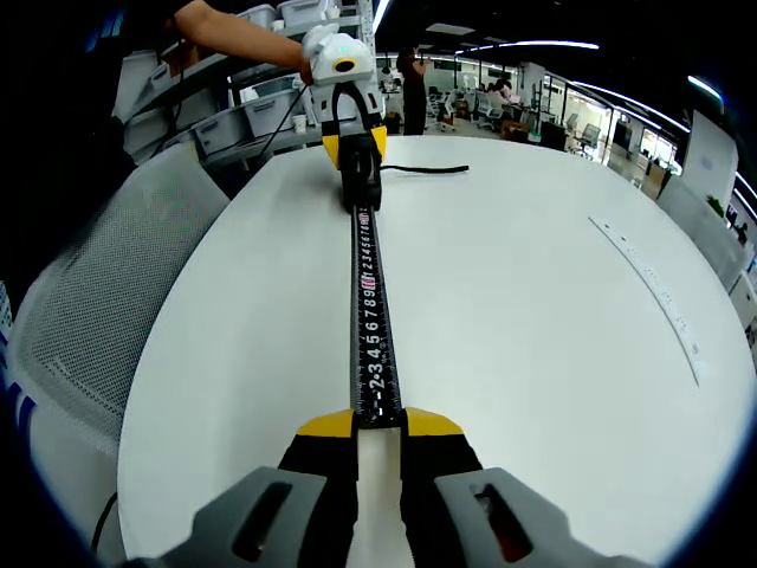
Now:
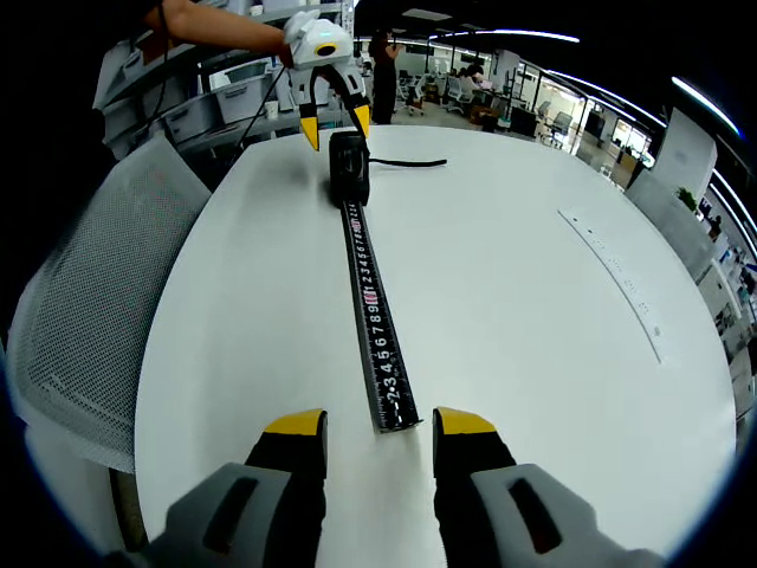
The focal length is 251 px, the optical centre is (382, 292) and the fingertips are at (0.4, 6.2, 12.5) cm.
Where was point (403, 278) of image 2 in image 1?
[412, 278]
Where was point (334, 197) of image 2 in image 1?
[345, 202]
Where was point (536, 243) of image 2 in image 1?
[564, 249]
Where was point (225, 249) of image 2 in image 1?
[236, 253]
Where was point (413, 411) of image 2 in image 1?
[397, 402]
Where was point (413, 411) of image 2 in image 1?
[396, 403]
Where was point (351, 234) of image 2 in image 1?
[357, 230]
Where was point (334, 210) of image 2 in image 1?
[345, 215]
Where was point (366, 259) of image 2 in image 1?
[369, 248]
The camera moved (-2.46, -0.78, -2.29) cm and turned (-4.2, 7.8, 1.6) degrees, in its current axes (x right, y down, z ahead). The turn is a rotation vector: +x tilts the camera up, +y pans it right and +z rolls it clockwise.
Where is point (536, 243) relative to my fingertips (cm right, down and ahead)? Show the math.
Match in image 1: (564, 249)
Lens distortion: too large to triangulate
Depth: about 26.9 cm
Right of the camera: about 19.4 cm
Down from the camera: about -6.2 cm
Offset = (right, down, depth) - fingertips = (19.4, -6.2, 26.9) - (0.4, 6.2, 12.5) = (19.0, -12.4, 14.4) cm
Would closing now pinch that exact spot? no
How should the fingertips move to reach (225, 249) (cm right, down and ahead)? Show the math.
Match in image 1: (236, 253)
Lens distortion: significant, but it mostly cancels in the depth
Corrected for the turn = (236, 253) rotated by (4.2, -7.8, -1.6) degrees = (182, 234)
Disparity in x = 182 - 225 = -43 px
Pixels from centre = 182 - 382 = -200 px
Depth = (focal length * move right - pixels from centre * move ahead) / disparity = (251 * (-2.46) - (-200) * (-2.29)) / (-43) = (-617.46 - 458) / (-43) = -1075.46 / (-43) = 25.0 cm
Right of the camera: about -18.5 cm
Down from the camera: about -5.1 cm
Offset = (right, down, depth) - fingertips = (-18.5, -5.1, 25.0) - (0.4, 6.2, 12.5) = (-18.9, -11.3, 12.5) cm
Would closing now pinch that exact spot? no
